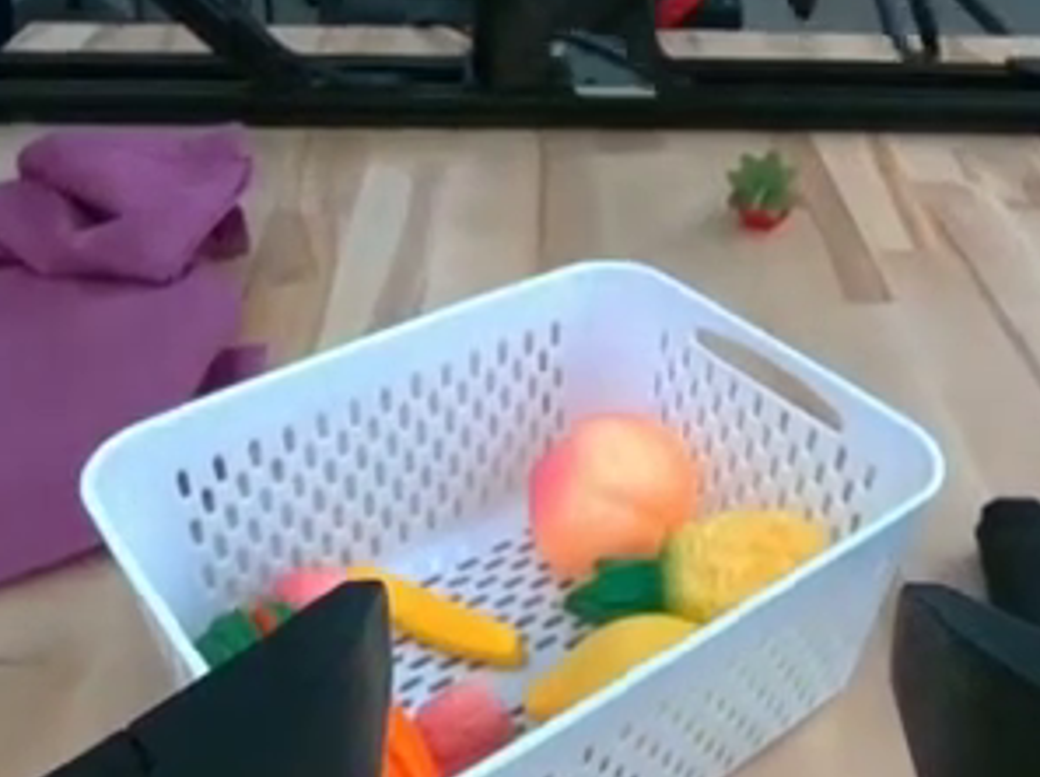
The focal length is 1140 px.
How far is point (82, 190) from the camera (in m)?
0.523
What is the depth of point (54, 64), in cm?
70.0
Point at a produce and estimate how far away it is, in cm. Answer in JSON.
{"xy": [625, 488], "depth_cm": 35.5}
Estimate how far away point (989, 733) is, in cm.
9.0
